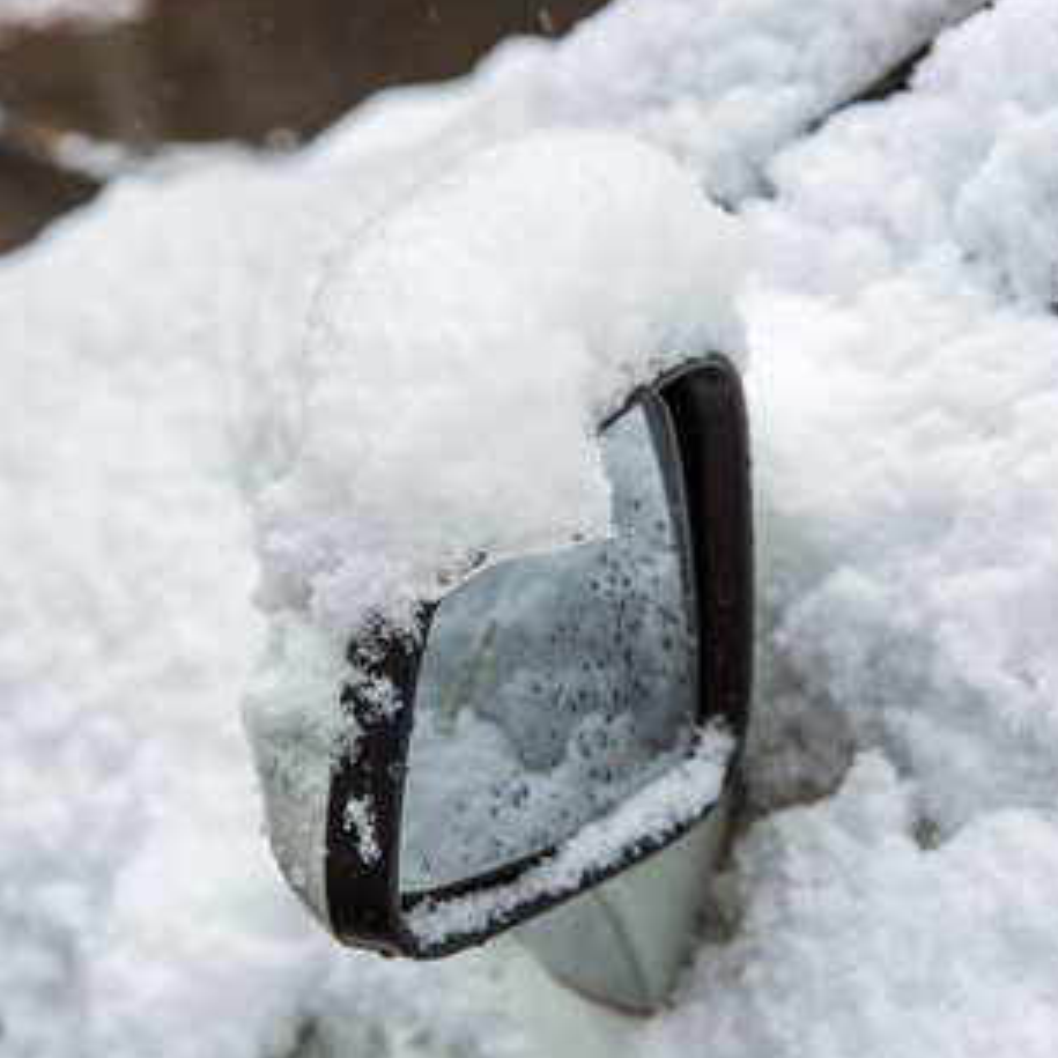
Seen from the camera, the car side mirror housing lies at a depth of 33.9 inches.
The distance between the lens and the mirror glass is 33.8 inches.
From the viewpoint of this photo, the black mirror trim is 30.1 inches away.
In camera coordinates, the spot at [535, 261] has a depth of 30.9 inches.
Measured point to point, the black mirror trim @ [400, 664] and the car side mirror housing @ [553, 698] are 4.2 inches apart.
